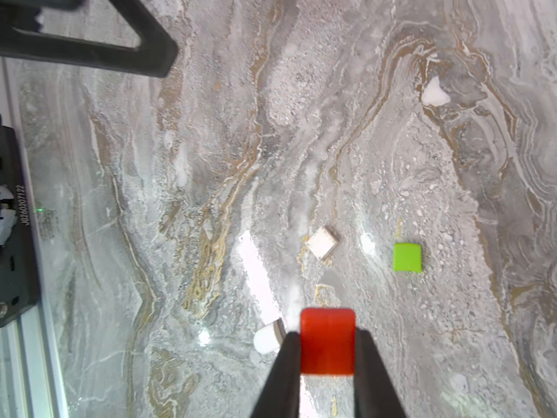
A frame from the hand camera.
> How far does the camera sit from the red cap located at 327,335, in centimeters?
About 9.0 cm
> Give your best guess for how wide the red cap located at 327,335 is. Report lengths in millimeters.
About 16 mm
